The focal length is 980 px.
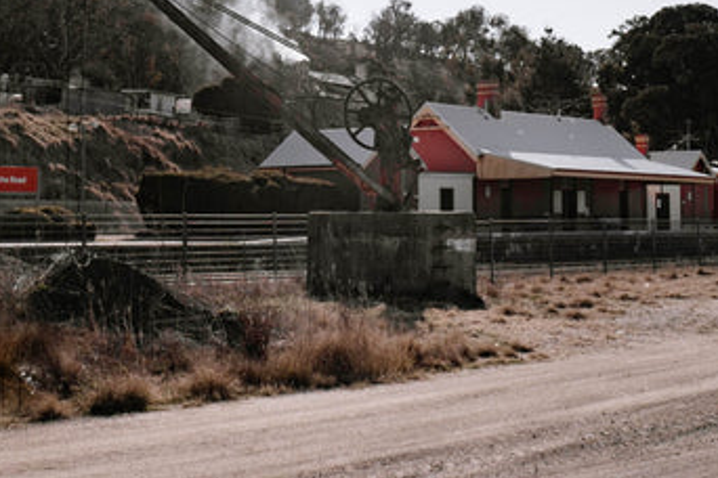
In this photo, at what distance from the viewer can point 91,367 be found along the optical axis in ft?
36.9

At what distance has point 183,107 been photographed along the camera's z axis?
223ft

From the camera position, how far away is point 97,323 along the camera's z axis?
491 inches

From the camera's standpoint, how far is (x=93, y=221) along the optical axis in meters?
26.2

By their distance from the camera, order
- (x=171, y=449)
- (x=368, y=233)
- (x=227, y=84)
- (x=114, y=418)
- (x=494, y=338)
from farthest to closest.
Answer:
(x=227, y=84), (x=368, y=233), (x=494, y=338), (x=114, y=418), (x=171, y=449)

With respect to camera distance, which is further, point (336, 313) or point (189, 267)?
point (189, 267)

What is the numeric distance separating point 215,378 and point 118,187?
40.6 metres

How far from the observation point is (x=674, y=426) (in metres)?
8.90

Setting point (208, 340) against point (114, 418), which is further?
point (208, 340)

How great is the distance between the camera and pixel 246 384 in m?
11.5

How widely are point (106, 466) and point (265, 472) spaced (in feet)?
4.17

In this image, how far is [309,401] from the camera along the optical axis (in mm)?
10654

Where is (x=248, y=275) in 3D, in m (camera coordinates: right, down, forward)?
(-2.37, 0.78, 20.93)

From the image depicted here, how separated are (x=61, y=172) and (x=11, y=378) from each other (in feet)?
130

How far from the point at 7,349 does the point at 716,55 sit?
3095 inches

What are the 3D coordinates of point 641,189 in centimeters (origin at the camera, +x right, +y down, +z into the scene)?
(1448, -254, 5067)

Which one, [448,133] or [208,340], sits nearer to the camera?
[208,340]

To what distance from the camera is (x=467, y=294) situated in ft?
65.3

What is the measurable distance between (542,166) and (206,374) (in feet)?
109

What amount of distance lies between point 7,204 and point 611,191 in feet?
104

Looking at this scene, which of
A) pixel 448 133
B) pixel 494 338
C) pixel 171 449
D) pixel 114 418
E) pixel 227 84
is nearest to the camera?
pixel 171 449

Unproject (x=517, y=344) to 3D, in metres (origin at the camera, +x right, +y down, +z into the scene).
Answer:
(2.40, 1.61, 14.96)

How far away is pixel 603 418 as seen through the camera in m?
9.33
